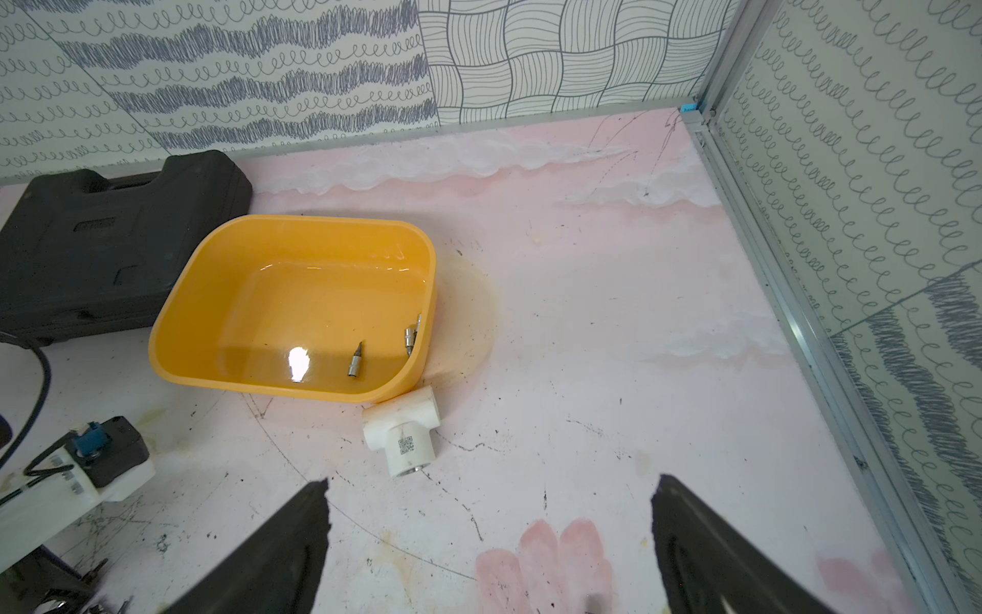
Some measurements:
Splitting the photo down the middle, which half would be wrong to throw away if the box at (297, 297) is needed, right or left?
left
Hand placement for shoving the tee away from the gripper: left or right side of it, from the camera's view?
right
